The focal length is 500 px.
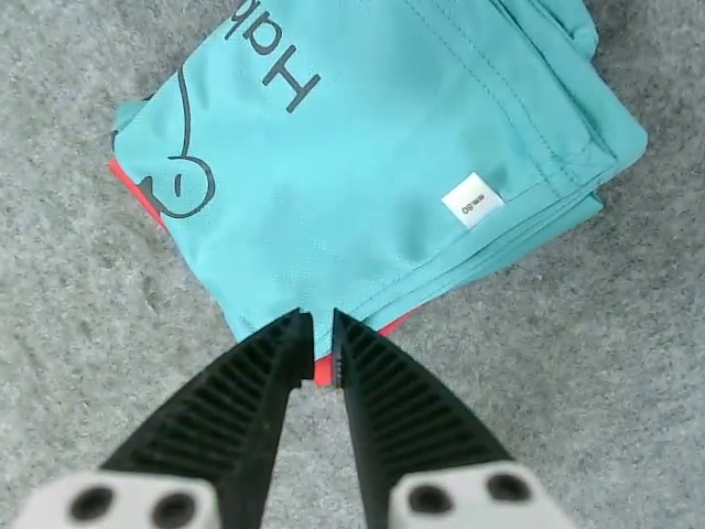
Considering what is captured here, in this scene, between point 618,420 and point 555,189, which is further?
point 618,420

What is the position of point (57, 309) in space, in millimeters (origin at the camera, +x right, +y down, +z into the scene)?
(-154, 27, 268)

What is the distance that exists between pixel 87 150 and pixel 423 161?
0.546 ft

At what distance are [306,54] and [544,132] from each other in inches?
3.42

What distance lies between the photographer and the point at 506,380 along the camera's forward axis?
0.252 metres

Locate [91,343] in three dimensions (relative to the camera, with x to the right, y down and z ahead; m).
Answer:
(-0.138, 0.046, 0.272)

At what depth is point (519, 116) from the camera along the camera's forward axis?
16.3 centimetres

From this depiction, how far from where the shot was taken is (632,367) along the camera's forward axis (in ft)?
0.802

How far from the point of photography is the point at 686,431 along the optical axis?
251 mm

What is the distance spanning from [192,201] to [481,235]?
121 mm

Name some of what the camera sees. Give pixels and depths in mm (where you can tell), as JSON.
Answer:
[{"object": "teal shirt", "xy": [375, 165], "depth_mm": 186}, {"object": "red shirt", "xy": [322, 371]}]

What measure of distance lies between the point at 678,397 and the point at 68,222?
31.6cm

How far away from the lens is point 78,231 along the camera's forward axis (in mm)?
255

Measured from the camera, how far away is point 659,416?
251 mm

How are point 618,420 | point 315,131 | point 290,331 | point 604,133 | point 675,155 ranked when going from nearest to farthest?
point 290,331 → point 604,133 → point 315,131 → point 675,155 → point 618,420

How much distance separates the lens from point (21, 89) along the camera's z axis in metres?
0.238

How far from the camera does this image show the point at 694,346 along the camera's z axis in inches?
9.38

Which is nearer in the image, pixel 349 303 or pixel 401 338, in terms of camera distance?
pixel 349 303
